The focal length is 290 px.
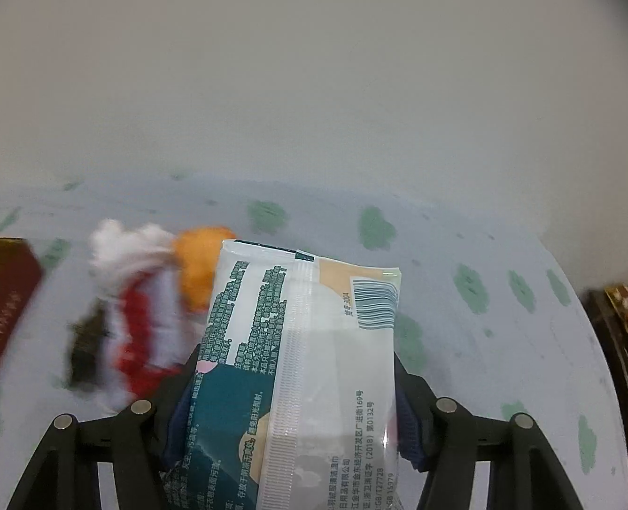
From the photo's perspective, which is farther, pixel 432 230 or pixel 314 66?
pixel 432 230

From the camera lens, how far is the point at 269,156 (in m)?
0.359

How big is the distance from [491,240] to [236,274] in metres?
0.383

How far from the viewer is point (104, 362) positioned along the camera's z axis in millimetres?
141

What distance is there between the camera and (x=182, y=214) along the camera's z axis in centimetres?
32.2

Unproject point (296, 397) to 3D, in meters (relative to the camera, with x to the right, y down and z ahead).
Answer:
(-0.005, 0.045, 0.085)

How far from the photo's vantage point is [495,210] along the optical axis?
15.25 inches

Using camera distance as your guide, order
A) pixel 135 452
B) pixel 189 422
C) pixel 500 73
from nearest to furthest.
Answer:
1. pixel 135 452
2. pixel 189 422
3. pixel 500 73

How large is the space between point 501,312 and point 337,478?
11.37 inches

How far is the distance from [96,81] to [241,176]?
262mm

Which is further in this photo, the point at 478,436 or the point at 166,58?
the point at 166,58

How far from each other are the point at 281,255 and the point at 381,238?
8.77 inches

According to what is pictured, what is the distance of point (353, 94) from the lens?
301 mm

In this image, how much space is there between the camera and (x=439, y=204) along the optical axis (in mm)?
393

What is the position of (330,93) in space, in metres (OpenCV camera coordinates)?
(0.023, -0.188, 0.302)

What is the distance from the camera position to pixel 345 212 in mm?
353

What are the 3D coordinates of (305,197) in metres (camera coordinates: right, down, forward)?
(-0.011, -0.073, 0.366)

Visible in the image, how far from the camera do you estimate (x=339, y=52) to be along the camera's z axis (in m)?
0.267

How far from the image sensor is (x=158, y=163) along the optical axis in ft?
1.175

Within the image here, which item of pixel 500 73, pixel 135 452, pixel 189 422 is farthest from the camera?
pixel 500 73

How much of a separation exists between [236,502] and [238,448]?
0.058 ft

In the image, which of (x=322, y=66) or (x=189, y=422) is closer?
(x=189, y=422)

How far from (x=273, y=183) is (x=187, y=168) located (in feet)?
0.405
